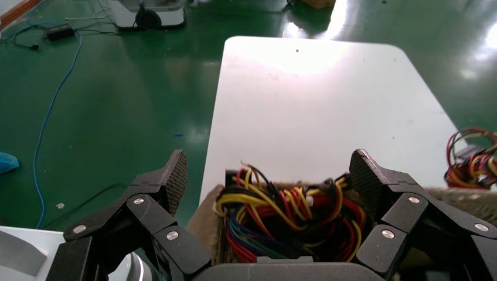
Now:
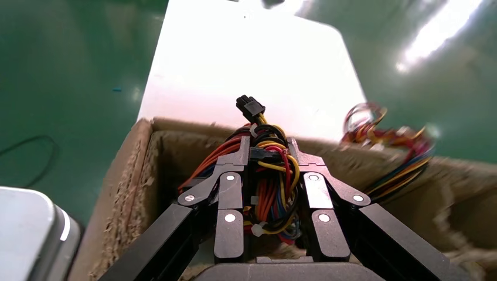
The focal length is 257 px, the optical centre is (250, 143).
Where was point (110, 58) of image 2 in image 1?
[171, 106]
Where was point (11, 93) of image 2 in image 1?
[94, 146]
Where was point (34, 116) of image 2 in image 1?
[111, 165]
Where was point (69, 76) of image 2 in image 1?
[138, 126]
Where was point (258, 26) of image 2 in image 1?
[313, 58]
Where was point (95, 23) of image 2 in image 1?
[157, 77]
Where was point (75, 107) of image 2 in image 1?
[144, 154]
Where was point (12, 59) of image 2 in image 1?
[95, 117]
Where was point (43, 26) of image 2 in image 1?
[117, 86]
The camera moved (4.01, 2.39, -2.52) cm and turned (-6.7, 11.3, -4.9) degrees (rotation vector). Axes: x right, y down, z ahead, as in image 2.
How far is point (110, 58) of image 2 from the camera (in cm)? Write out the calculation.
Match in image 1: (171, 106)
Lens distortion: small
With the camera's turn undone = (171, 106) rotated by (6.7, -11.3, 4.9) degrees = (113, 60)
Parallax in x = 113 - 110 = 3 px, too small to triangulate
Depth ≈ 154.5 cm
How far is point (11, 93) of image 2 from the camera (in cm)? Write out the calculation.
Match in image 1: (94, 146)
Lens distortion: small
With the camera's turn undone = (94, 146) rotated by (6.7, -11.3, 4.9) degrees = (14, 96)
Parallax in x = 14 - 11 = 3 px, too small to triangulate
Depth ≈ 127.4 cm
